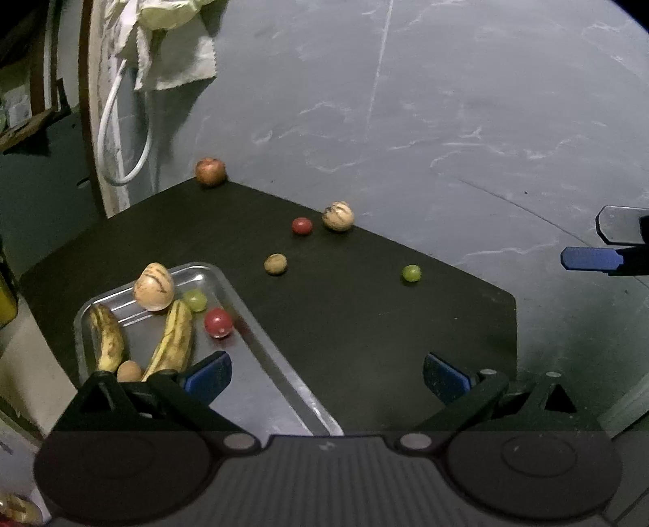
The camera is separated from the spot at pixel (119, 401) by 2.6 inches.
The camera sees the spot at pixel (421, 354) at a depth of 13.4 inches.
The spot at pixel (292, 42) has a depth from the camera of 15.4 inches.
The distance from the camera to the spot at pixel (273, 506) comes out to 1.6 inches.
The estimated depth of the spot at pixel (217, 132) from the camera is 22.2 inches.
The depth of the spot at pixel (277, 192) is 23.1 inches.
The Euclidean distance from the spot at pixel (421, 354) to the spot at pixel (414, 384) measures 1.8 inches.
